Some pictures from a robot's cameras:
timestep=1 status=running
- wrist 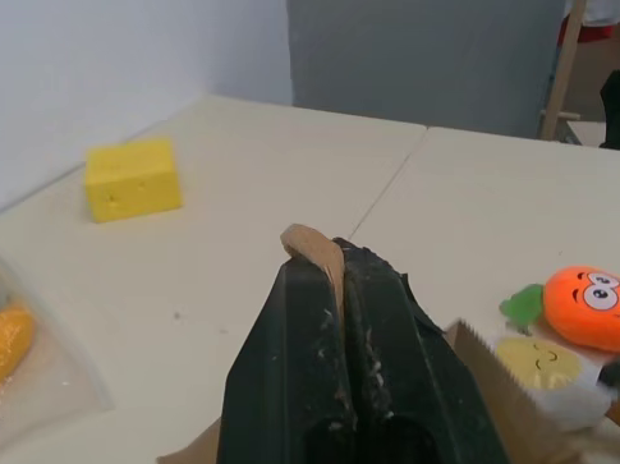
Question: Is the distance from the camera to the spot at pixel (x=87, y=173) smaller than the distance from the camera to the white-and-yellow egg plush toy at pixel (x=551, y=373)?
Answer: no

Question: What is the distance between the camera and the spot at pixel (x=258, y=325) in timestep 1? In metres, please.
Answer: 0.073 m

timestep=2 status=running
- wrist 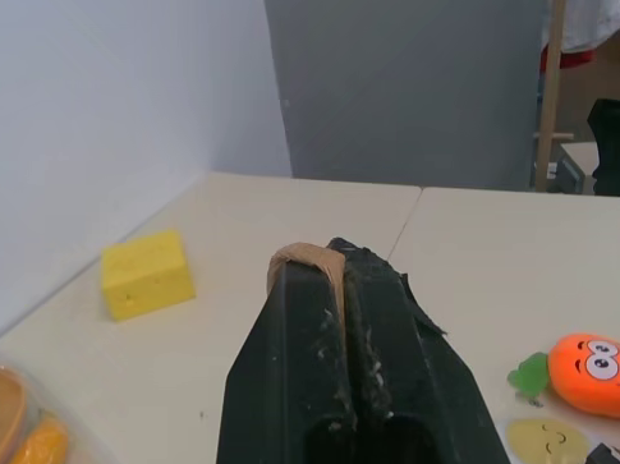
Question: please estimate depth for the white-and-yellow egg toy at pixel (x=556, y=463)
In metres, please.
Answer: 0.313 m

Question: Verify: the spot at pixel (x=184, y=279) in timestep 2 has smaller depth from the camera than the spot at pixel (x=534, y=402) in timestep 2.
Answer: no

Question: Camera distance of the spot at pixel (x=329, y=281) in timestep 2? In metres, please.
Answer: 0.077 m

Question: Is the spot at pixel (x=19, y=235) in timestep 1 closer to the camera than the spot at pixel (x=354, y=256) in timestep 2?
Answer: no

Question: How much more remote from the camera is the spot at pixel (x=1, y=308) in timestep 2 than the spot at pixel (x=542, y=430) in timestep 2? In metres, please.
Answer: 0.228 m

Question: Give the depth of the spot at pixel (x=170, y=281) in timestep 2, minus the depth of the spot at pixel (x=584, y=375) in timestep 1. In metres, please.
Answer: 0.247 m

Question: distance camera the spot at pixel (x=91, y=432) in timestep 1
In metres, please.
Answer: 0.325 m

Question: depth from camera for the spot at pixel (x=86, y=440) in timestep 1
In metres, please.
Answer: 0.321 m

